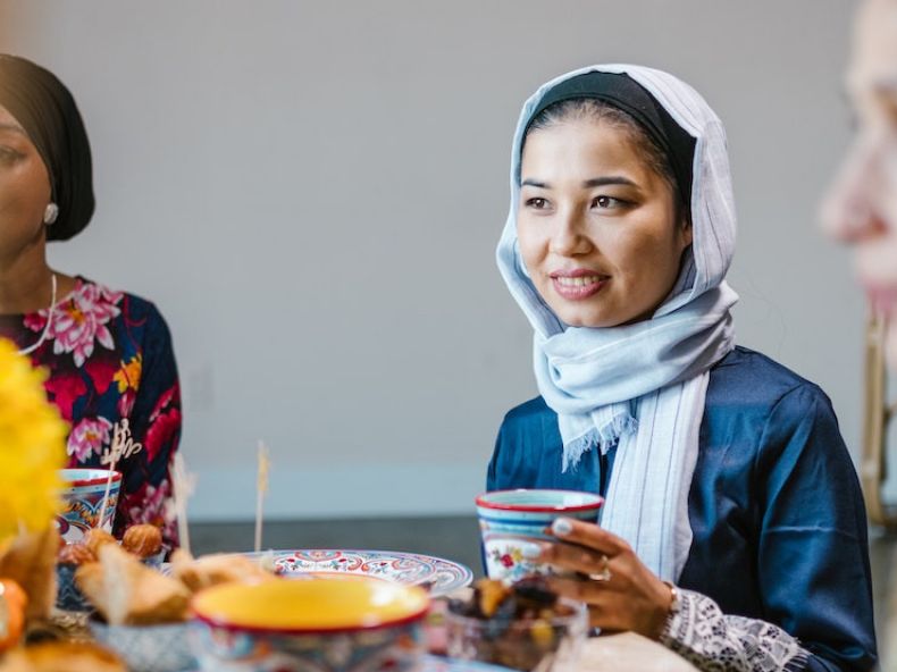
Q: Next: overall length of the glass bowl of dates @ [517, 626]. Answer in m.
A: 0.105 m
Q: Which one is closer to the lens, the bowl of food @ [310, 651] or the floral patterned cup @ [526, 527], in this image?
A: the bowl of food
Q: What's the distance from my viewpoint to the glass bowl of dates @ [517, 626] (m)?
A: 1.428 m
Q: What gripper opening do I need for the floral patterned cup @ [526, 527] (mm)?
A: 104 mm
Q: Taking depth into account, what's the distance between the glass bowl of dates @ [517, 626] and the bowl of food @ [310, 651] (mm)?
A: 227 mm
